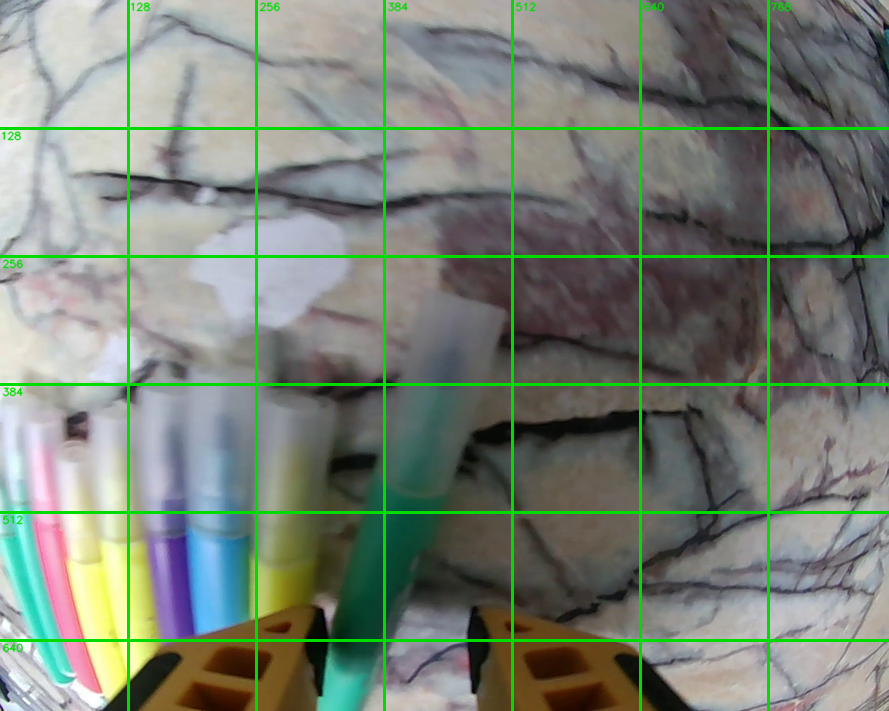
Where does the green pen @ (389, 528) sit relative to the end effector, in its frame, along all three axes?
0.004m to the left / 0.019m up / 0.002m forward
